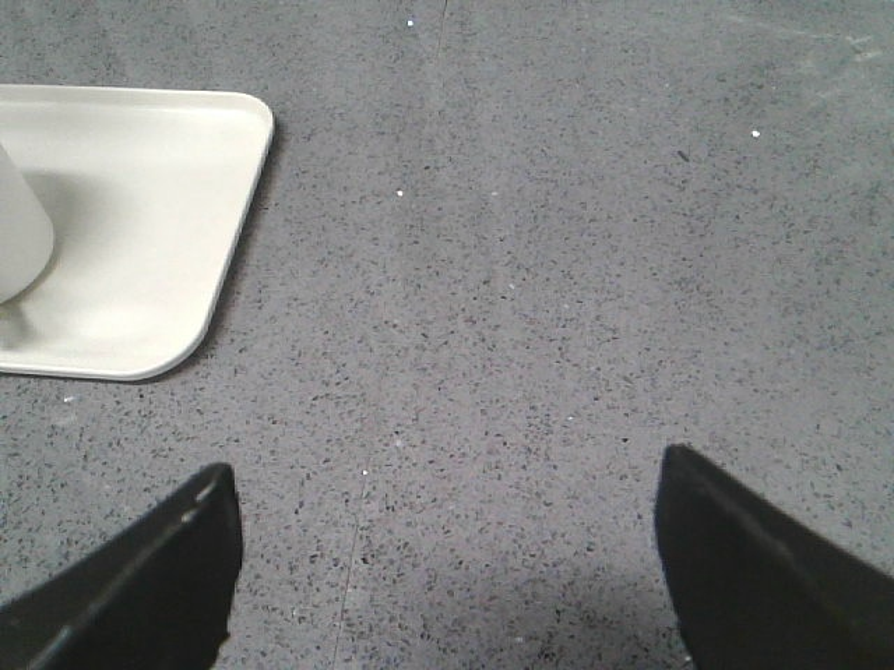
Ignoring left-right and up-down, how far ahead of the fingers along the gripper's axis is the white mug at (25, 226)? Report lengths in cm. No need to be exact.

The axial distance from the jaws to the white mug at (25, 226) is 26 centimetres.

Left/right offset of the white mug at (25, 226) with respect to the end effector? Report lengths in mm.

Lining my fingers up with the white mug at (25, 226) takes a sideways move of 224 millimetres left.

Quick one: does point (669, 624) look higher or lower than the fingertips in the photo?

In the photo, point (669, 624) appears lower than the fingertips.

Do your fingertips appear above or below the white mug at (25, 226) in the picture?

The fingertips appear below the white mug at (25, 226) in the picture.

